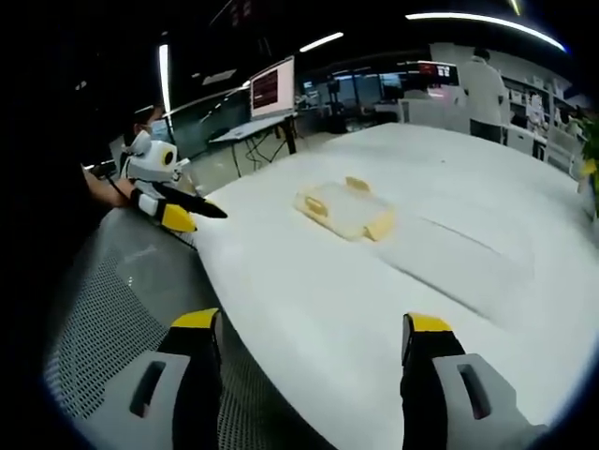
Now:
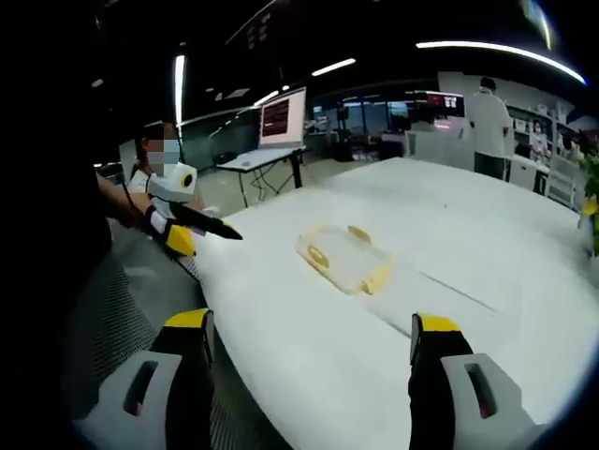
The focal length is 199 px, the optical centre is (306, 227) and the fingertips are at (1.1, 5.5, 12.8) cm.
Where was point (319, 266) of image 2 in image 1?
[318, 217]
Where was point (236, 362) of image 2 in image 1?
[236, 325]
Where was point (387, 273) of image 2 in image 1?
[391, 220]
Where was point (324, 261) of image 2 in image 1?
[323, 210]
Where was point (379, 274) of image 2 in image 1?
[382, 221]
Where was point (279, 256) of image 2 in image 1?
[276, 213]
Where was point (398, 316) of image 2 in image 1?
[404, 261]
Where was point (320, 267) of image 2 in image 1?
[319, 218]
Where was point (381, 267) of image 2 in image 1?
[383, 215]
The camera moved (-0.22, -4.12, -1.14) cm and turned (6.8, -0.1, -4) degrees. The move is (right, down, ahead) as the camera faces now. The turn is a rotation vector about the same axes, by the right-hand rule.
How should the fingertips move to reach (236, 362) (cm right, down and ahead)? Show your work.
Match in image 1: (236, 325)
Lens distortion: too large to triangulate
Depth by eye ≈ 19.2 cm
Right of the camera ≈ -8.7 cm
Down from the camera ≈ 16.5 cm
Offset = (right, down, depth) − fingertips = (-8.7, 16.5, 19.2) − (1.1, 5.5, 12.8) = (-9.8, 11.0, 6.4) cm
Would the fingertips close on that exact spot? no
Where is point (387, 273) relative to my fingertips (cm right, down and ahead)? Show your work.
Match in image 1: (391, 220)
Lens distortion: too large to triangulate
Depth by eye ≈ 29.3 cm
Right of the camera ≈ 12.9 cm
Down from the camera ≈ 7.2 cm
Offset = (right, down, depth) − fingertips = (12.9, 7.2, 29.3) − (1.1, 5.5, 12.8) = (11.8, 1.7, 16.5) cm
Would the fingertips close on that exact spot? no
